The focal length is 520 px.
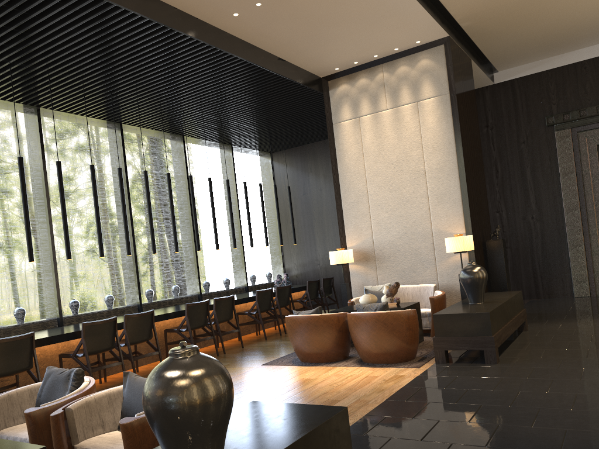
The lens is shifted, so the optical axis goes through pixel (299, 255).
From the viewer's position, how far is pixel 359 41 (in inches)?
285

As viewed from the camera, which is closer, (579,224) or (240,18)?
(240,18)

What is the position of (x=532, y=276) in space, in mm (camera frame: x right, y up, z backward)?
(4391, -409, -9779)

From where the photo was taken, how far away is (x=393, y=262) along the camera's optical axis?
8031 mm

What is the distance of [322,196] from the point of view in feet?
39.6

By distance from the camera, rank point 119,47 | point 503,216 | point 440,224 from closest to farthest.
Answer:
point 119,47
point 440,224
point 503,216

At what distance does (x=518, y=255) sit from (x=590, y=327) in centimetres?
363

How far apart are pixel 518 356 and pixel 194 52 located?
5155 mm

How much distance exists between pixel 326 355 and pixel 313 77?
15.1 ft

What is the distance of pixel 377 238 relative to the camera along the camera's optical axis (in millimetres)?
8153

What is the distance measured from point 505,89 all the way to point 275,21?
5487 mm

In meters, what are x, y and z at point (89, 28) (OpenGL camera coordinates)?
(-2.26, 2.44, -5.58)

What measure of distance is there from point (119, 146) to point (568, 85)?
803 cm

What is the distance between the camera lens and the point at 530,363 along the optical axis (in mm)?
4969

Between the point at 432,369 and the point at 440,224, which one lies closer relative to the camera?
the point at 432,369

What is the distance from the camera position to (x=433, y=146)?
761 centimetres

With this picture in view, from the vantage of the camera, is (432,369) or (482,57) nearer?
(432,369)

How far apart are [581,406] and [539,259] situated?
6628 mm

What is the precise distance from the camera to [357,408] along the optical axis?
13.7 feet

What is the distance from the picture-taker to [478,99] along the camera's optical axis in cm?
1012

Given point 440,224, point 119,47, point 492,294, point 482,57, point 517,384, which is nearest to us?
point 517,384

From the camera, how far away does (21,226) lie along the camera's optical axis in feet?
24.2

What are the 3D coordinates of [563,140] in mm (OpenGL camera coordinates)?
(4756, 2069, -9345)
